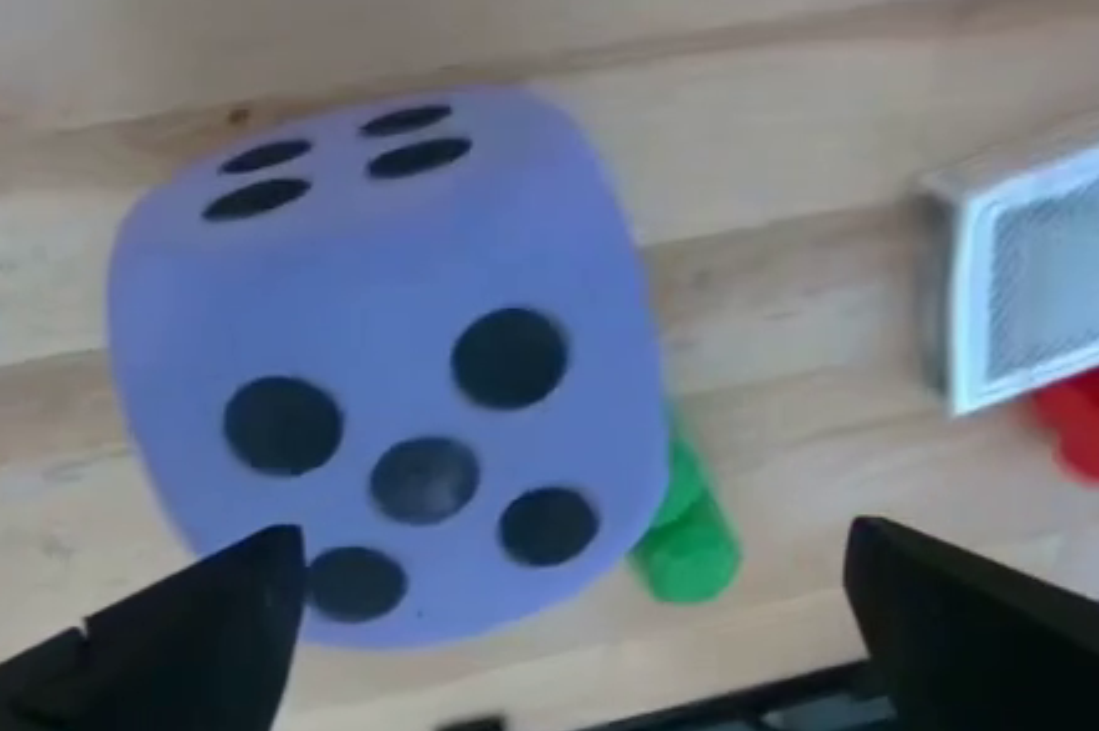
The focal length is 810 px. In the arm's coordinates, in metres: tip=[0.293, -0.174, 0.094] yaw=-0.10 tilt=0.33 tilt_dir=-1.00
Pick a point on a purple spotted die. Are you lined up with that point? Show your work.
Purple spotted die: at (404, 361)
Where the gripper would land: (540, 472)
Offset right in the picture ≈ -0.019 m
Offset up in the picture ≈ 0.021 m
Picture right, in the arm's axes = (cos(yaw), sin(yaw)) = (cos(-0.10), sin(-0.10)) = (0.995, -0.100)
Picture up, in the arm's axes = (-sin(yaw), cos(yaw)) = (0.100, 0.995)
Move = offset right · picture right + offset up · picture up = -0.019 · (0.995, -0.100) + 0.021 · (0.100, 0.995) = (-0.017, 0.023) m
Goal = tip + move = (0.293, -0.174) + (-0.017, 0.023) = (0.276, -0.151) m
Distance to move = √((-0.017)² + 0.023²) = 0.029 m
Lined up (within 0.02 m)? 0.029 ≥ 0.02, so no
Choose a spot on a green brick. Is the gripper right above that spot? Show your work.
Green brick: at (689, 543)
Where the gripper would land: (540, 472)
Offset right in the picture ≈ 0.053 m
Offset up in the picture ≈ -0.068 m
Picture right, in the arm's axes = (cos(yaw), sin(yaw)) = (cos(-0.10), sin(-0.10)) = (0.995, -0.100)
Picture up, in the arm's axes = (-sin(yaw), cos(yaw)) = (0.100, 0.995)
Move = offset right · picture right + offset up · picture up = 0.053 · (0.995, -0.100) + (-0.068) · (0.100, 0.995) = (0.046, -0.073) m
Goal = tip + move = (0.293, -0.174) + (0.046, -0.073) = (0.339, -0.247) m
Distance to move = √(0.046² + (-0.073)²) = 0.086 m
Lined up (within 0.02 m)? 0.086 ≥ 0.02, so no
